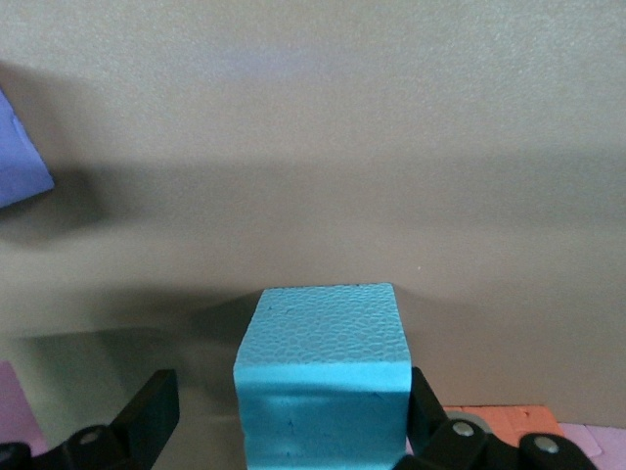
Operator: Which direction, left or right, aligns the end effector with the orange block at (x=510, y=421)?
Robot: Right
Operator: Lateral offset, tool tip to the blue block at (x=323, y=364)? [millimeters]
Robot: Right 13 millimeters
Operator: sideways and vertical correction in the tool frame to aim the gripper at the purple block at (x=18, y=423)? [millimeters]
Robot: Left 161 millimeters / down 55 millimeters
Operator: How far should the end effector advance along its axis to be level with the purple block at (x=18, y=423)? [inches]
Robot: 2.0 inches
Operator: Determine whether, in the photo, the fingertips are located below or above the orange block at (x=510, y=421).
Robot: Above
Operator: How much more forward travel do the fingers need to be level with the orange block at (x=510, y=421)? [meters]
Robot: 0.012 meters
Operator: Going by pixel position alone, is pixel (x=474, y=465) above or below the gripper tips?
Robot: Below
